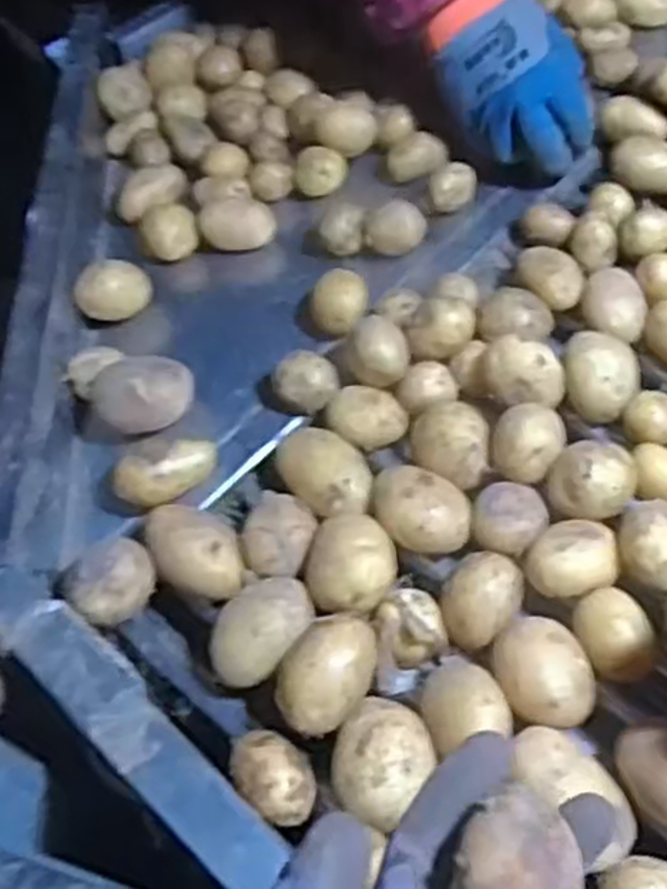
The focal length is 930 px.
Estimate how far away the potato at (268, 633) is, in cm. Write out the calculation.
Opposite edges: (296, 579), (218, 680)
True size ≈ 6.3 cm
Size in the image = sqrt((296 - 218)^2 + (680 - 579)^2) = 128 px
Distance from the camera = focal length * true size / size in the image = 930 * 6.3 / 128 = 45.8 cm
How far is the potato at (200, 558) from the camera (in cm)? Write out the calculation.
Opposite edges: (148, 551), (241, 551)
True size ≈ 4.9 cm
Size in the image = 241 - 148 = 93 px
Distance from the camera = focal length * true size / size in the image = 930 * 4.9 / 93 = 49.0 cm
